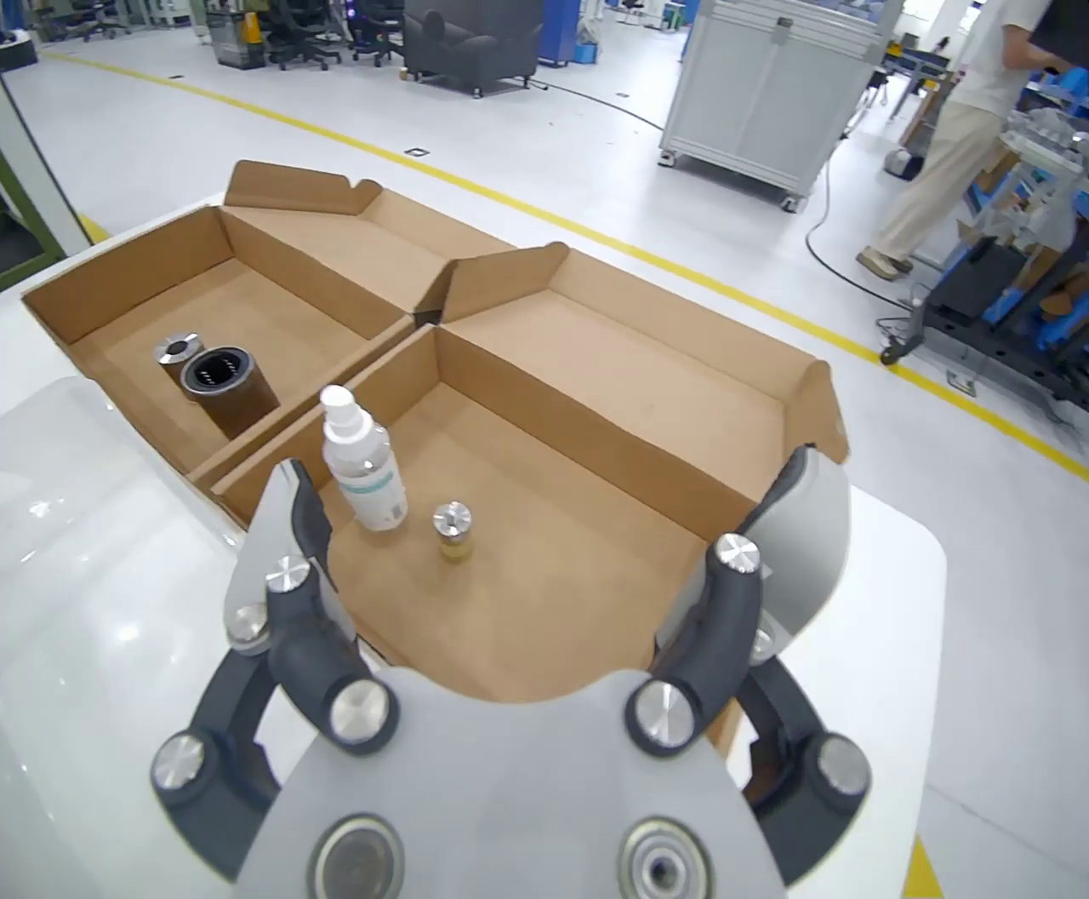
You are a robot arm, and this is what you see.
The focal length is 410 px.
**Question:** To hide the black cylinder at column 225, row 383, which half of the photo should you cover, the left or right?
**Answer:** left

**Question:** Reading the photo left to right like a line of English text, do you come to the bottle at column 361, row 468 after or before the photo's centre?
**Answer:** before

